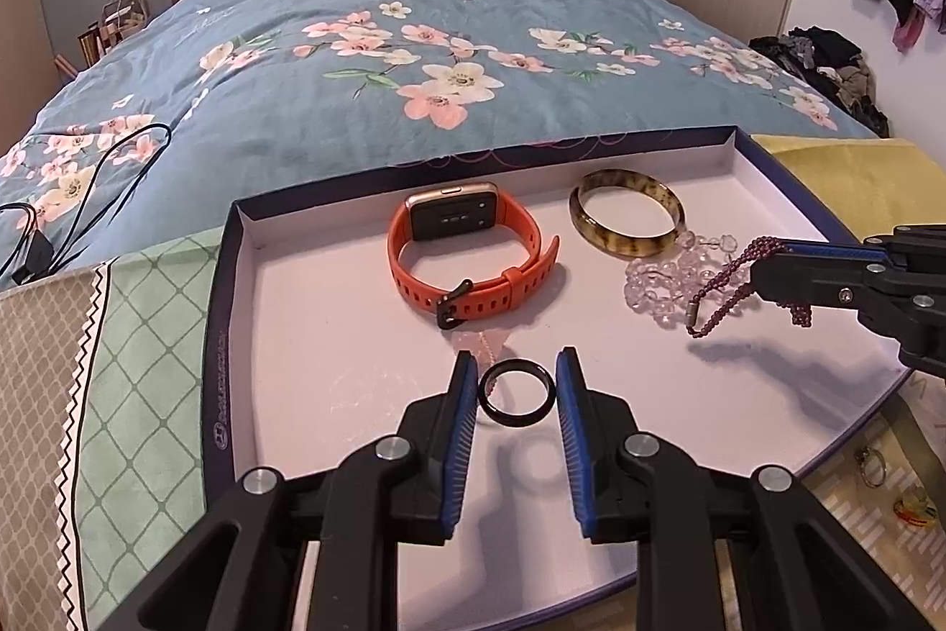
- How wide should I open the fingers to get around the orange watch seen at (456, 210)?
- That'd be about 6.7 cm.
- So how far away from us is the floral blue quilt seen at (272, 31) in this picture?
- Somewhere near 56.6 cm.
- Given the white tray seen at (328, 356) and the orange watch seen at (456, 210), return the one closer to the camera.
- Closer: the white tray
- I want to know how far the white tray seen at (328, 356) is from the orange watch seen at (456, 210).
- That's roughly 8.5 cm.
